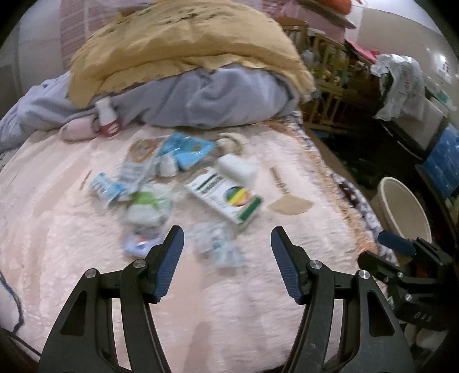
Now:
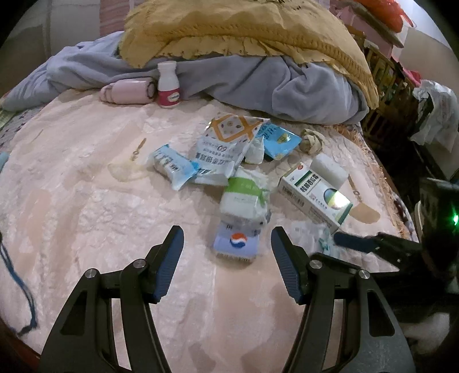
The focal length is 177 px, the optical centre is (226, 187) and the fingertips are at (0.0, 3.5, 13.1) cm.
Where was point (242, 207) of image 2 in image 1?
[140, 216]
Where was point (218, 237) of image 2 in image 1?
[129, 242]
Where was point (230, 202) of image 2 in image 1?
[133, 213]
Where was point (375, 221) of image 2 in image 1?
[304, 211]
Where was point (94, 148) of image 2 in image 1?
[53, 184]
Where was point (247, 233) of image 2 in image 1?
[148, 236]
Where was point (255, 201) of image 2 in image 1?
[150, 209]
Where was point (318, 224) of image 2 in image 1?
[220, 223]
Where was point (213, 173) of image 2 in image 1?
[128, 191]
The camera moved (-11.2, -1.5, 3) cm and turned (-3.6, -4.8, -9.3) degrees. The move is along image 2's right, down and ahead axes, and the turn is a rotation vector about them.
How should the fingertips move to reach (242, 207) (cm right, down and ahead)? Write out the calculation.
Match in image 1: (140, 216)
Lens distortion: too large to triangulate
Depth by eye ~ 18.0 cm
Right of the camera = (x - centre x) * depth / focal length = (242 - 226) * 18.0 / 177 = 1.6 cm
Down from the camera = (y - centre y) * depth / focal length = (207 - 187) * 18.0 / 177 = 2.0 cm
Offset = (right, down, depth) - fingertips = (1.6, 2.0, 18.0) - (0.0, 3.5, 13.1) = (1.6, -1.5, 4.9) cm
Between the fingers? no
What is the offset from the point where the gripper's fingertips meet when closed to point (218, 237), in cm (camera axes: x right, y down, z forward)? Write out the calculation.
Match in image 1: (129, 242)
Lens distortion: too large to triangulate
Depth by eye ~ 18.1 cm
Right of the camera ~ -0.9 cm
Down from the camera ~ 5.3 cm
Offset = (right, down, depth) - fingertips = (-0.9, 5.3, 18.1) - (0.0, 3.5, 13.1) = (-0.9, 1.8, 5.0) cm
Between the fingers? no
